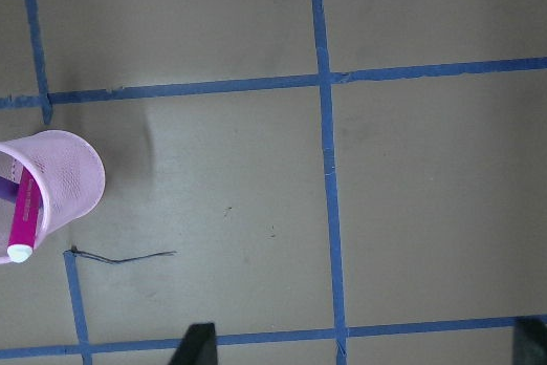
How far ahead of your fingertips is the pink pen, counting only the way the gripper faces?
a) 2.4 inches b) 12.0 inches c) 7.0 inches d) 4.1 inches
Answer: c) 7.0 inches
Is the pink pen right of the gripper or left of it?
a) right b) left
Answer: b) left
